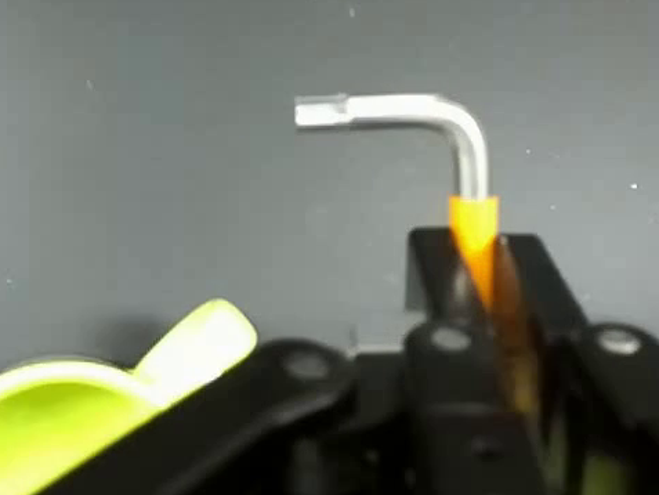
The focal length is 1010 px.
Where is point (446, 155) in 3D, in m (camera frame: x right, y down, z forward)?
(0.048, -0.038, 0.414)

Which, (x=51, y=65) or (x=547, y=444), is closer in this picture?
(x=547, y=444)

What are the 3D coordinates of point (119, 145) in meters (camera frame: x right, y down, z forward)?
(-0.080, -0.039, 0.379)

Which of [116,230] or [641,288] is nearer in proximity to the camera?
[116,230]

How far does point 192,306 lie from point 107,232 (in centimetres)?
4.2

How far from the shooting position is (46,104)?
37.3cm

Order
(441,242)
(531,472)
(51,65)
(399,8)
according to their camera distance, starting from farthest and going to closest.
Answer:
(399,8) > (51,65) > (441,242) > (531,472)

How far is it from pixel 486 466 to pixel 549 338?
4.3cm

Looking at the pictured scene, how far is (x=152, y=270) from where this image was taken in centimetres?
38.0

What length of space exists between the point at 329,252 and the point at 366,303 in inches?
0.98

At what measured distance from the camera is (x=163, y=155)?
0.383m

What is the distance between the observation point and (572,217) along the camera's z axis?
1.399ft

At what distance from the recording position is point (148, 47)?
15.13 inches

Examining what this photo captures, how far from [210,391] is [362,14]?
0.313m

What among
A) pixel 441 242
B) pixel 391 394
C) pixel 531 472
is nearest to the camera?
pixel 531 472

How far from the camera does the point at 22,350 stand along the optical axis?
0.366m

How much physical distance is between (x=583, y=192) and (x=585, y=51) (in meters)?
0.061

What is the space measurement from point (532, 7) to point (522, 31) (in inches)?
0.45

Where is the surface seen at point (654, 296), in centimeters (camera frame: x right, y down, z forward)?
(13.7, 2.0, 43.4)

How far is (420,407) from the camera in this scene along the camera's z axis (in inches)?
4.33

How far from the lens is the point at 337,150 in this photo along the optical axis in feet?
1.318

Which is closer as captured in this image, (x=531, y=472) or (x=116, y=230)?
(x=531, y=472)

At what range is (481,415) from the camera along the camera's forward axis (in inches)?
4.20
